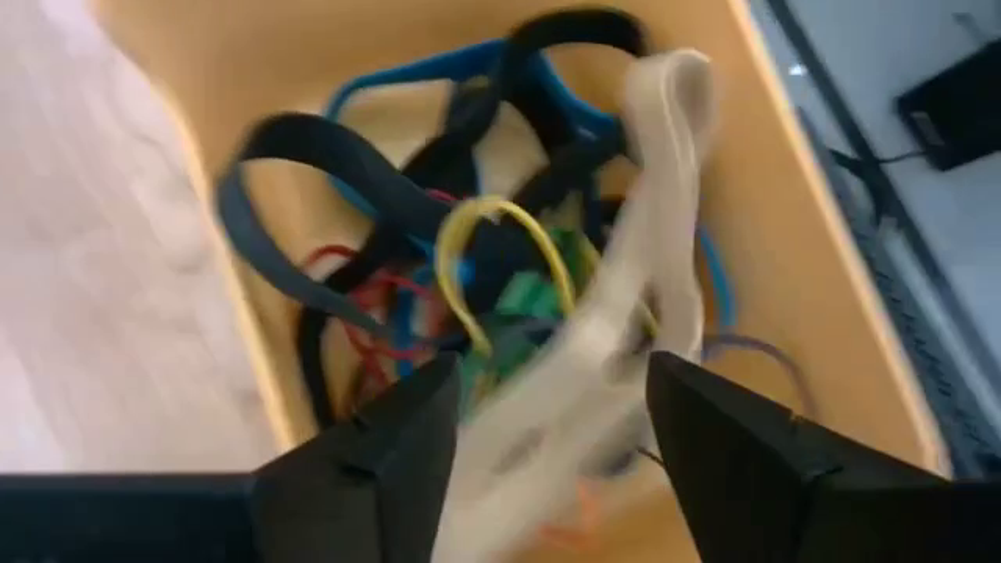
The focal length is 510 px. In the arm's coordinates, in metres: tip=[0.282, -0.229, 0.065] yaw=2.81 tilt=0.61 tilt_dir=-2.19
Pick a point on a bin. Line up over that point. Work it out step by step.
Bin: pixel (241, 60)
Where the gripper would land: (518, 377)
Offset right in the picture ≈ -0.081 m
Offset up in the picture ≈ 0.086 m
Picture right, in the arm's axes = (cos(yaw), sin(yaw)) = (cos(2.81), sin(2.81)) = (-0.946, 0.326)
Picture up, in the arm's axes = (-sin(yaw), cos(yaw)) = (-0.326, -0.946)
Move = offset right × picture right + offset up × picture up = -0.081 × (-0.946, 0.326) + 0.086 × (-0.326, -0.946) = (0.049, -0.108) m
New position = tip + move = (0.282, -0.229) + (0.049, -0.108) = (0.331, -0.337) m
Length of the move = √(0.049² + (-0.108)²) = 0.119 m
Lined up already (within 0.02 m)? 0.119 ≥ 0.02, so no
